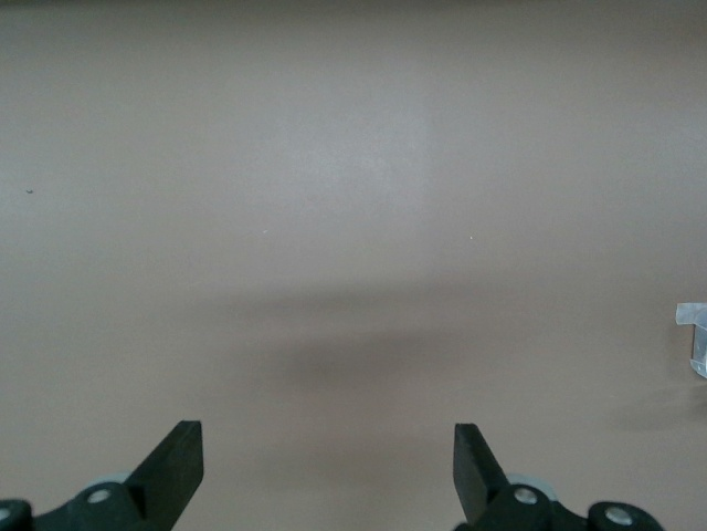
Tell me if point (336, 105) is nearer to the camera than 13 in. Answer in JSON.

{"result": false}

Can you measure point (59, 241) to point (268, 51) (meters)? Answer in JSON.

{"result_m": 0.37}

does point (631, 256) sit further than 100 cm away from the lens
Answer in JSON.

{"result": false}

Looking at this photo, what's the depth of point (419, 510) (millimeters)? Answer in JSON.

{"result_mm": 622}

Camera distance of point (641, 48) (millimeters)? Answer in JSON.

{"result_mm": 541}

